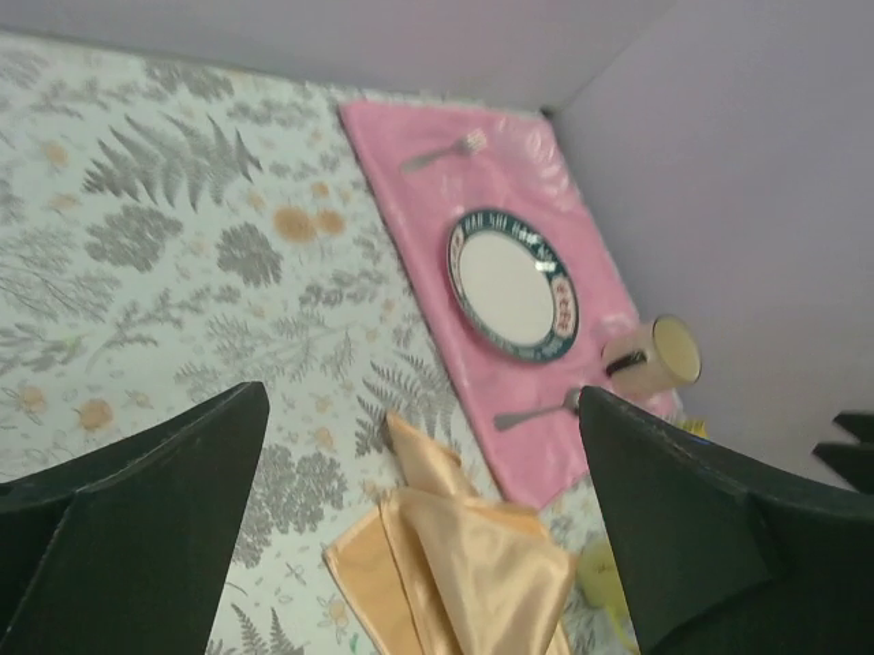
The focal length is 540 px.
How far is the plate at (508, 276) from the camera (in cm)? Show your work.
Physical span ≈ 19.8 cm
Edge pixels: (466, 213), (558, 357)
Apparent span = √((558 − 466)² + (357 − 213)²) = 171 px
Distance = focal length × physical span / apparent span = 540 × 19.8 / 171 = 62.5 cm
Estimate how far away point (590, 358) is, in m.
0.660
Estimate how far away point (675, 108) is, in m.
0.757
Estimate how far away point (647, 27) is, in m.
0.766
